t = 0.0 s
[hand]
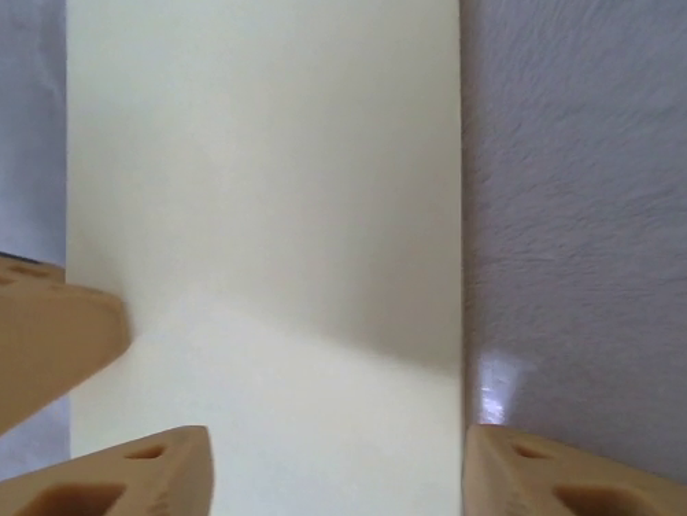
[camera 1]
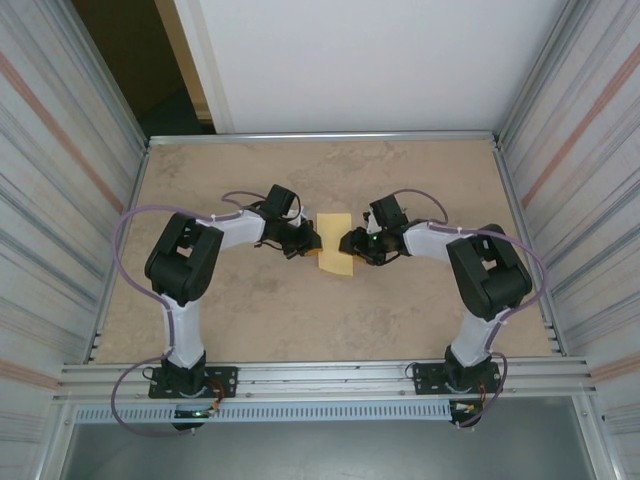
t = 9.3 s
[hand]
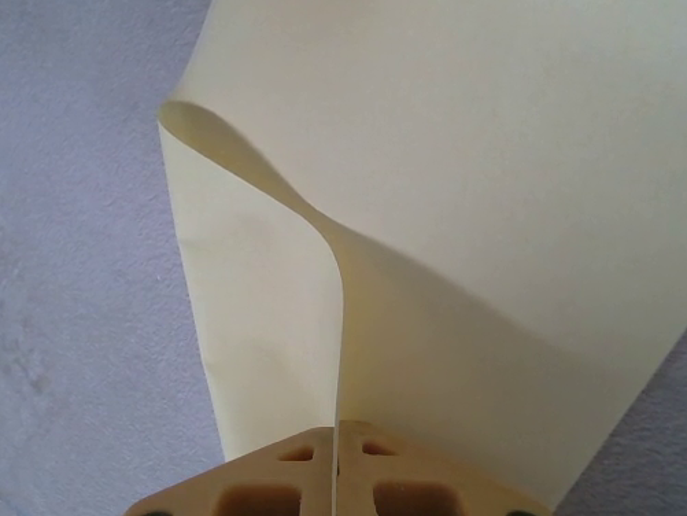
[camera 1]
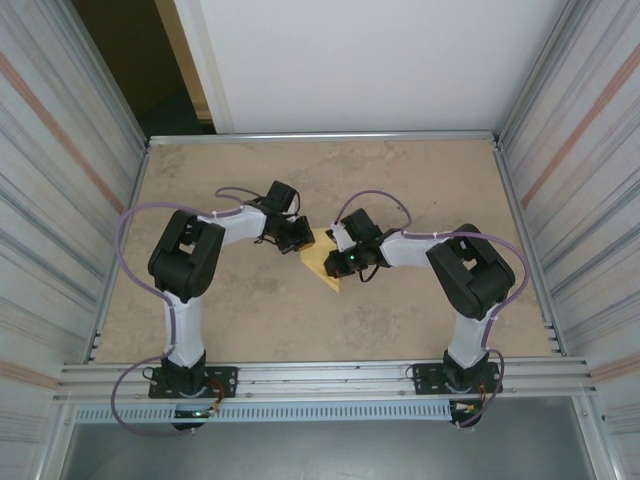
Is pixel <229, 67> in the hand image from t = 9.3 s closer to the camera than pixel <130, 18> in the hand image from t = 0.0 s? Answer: yes
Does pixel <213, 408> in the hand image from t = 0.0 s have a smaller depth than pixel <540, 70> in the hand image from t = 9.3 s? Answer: no
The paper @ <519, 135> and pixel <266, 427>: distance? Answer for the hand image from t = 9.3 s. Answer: about 7 cm
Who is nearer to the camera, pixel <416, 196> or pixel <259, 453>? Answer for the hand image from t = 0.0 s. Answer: pixel <416, 196>
